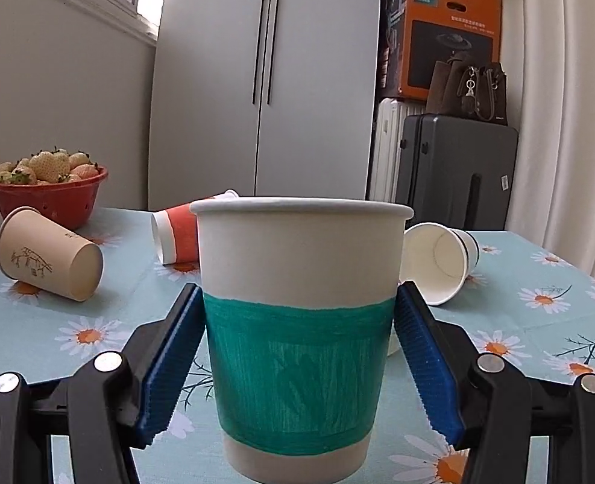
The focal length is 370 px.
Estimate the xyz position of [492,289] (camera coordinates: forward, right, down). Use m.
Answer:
(0.366, 0.212, 0.057)

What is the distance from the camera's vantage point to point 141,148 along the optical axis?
5.026 feet

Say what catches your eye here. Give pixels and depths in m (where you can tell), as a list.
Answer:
- green band (298, 349)
- beige printed cup (50, 261): 0.251 m
- red strawberry bowl (46, 189): 0.352 m

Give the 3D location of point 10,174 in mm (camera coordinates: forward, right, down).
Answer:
(350, -351, -70)

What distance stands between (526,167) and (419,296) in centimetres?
127.4

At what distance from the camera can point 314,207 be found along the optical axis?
89 millimetres

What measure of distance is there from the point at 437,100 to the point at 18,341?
1.35 metres

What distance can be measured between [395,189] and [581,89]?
32.32 inches

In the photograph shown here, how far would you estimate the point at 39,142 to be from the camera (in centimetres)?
79.6

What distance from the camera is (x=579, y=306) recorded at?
31.6cm

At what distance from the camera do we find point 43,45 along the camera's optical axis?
0.70 meters

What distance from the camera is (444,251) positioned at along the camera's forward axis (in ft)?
1.05

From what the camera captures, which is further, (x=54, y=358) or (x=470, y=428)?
(x=54, y=358)

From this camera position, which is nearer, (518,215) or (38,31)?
(38,31)

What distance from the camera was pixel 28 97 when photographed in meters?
0.70

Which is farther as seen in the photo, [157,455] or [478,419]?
[157,455]

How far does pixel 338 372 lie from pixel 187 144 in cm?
163.1

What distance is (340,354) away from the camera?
0.317ft
